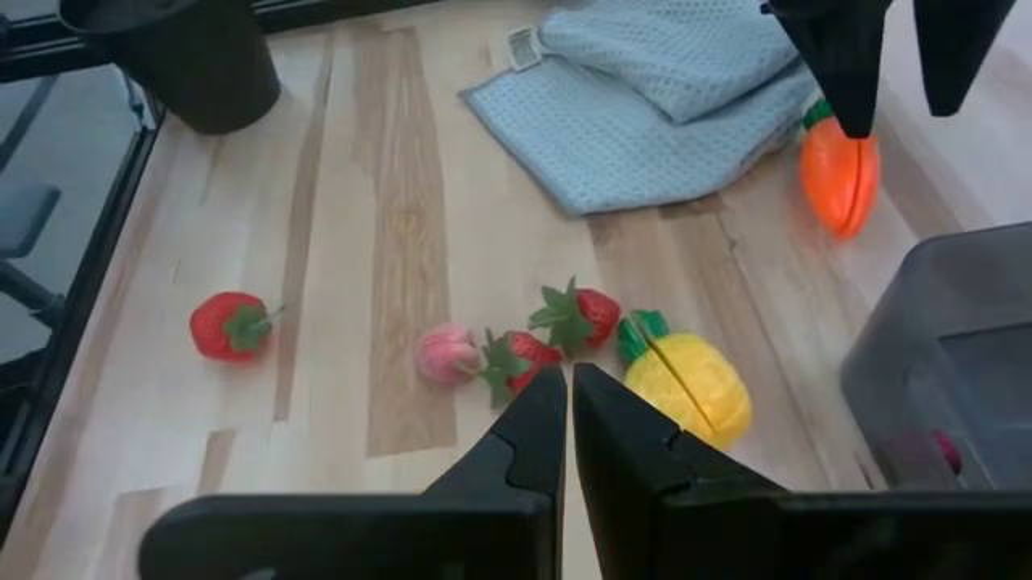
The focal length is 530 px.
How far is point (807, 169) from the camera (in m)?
0.295
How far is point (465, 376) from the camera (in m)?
0.268
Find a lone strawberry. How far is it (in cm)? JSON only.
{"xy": [231, 324], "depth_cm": 27.5}
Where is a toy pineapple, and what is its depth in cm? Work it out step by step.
Position in the image: (690, 384)
Opposite edges: (617, 329), (748, 423)
Apparent size = √((748 - 617)² + (423 - 329)²) = 161 px
Real size ≈ 7.1 cm
Depth = focal length × real size / apparent size = 530 × 7.1 / 161 = 23.4 cm
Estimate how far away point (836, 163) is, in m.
0.282
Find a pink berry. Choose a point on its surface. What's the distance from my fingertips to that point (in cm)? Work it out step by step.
Where the fingertips would meet: pixel (569, 382), depth ≈ 10.9 cm
Pink berry: pixel (444, 353), depth ≈ 25.9 cm
Forward = object depth - fingertip depth = 25.9 - 10.9 = 15.0 cm
Right of the fingertips ≈ -4.7 cm
Down from the fingertips ≈ 1.1 cm
Total distance = √(forward² + right² + down²) = √(15.0² + (-4.7)² + 1.1²) = 15.8 cm
